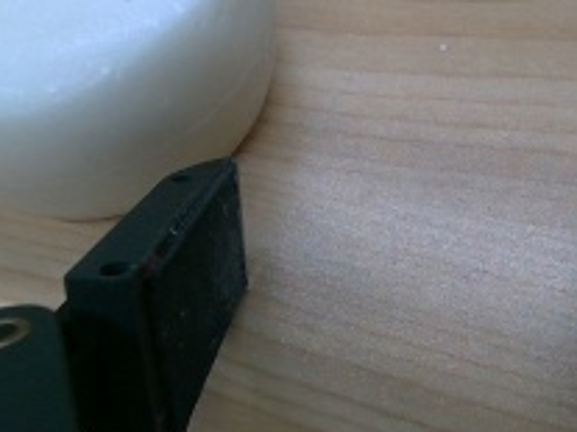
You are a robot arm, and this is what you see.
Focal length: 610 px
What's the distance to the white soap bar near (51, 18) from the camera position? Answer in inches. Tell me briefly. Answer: Somewhere near 3.5 in.
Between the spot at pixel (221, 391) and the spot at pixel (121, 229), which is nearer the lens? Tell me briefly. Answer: Going with the spot at pixel (121, 229).
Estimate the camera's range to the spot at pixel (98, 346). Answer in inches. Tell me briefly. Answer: Approximately 2.6 in.
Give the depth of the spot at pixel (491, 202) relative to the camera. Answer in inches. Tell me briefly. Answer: About 4.2 in.
